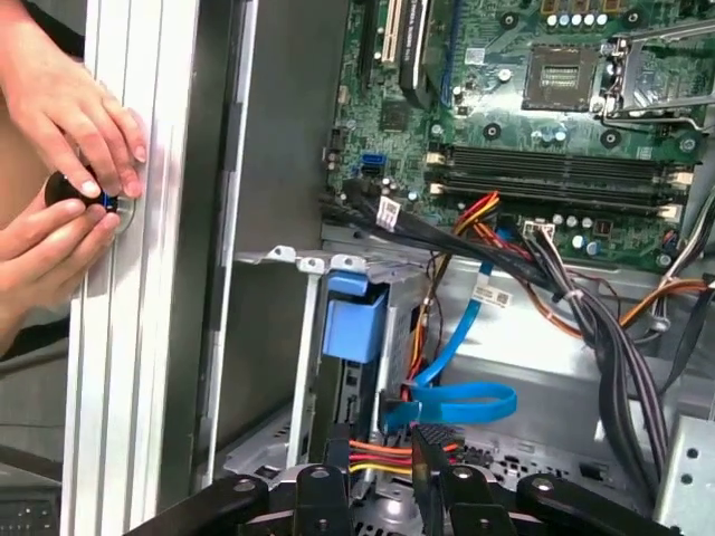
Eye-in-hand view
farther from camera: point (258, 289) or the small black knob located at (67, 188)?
small black knob located at (67, 188)
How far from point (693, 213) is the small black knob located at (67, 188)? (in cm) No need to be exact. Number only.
49
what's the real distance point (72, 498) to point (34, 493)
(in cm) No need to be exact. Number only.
23
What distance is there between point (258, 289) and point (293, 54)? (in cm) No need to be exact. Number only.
14
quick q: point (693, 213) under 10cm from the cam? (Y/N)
N
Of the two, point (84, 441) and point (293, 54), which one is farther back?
point (84, 441)
